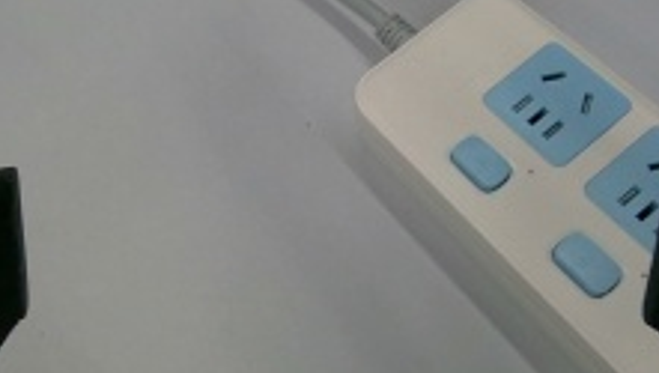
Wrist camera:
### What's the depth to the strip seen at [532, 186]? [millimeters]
about 206mm

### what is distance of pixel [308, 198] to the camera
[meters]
about 0.24m

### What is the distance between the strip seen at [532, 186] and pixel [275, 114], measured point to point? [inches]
about 4in

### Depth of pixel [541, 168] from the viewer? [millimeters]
about 208mm

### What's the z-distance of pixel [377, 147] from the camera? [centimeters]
about 23cm

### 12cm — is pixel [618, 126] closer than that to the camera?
no

